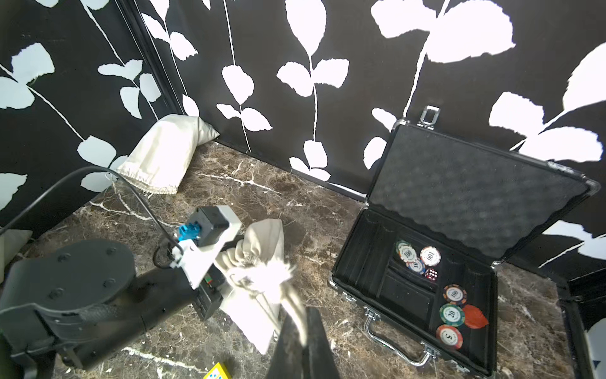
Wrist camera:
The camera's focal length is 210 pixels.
> Out of the surface at 156,72 and the surface at 460,337, which is closer in?
Should be the surface at 460,337.
> I need to know which is nearer the camera, the surface at 531,359 or the surface at 199,252.
The surface at 199,252.
> What is the depth value of the surface at 537,342? No need to be exact.
Estimated at 0.40 metres.
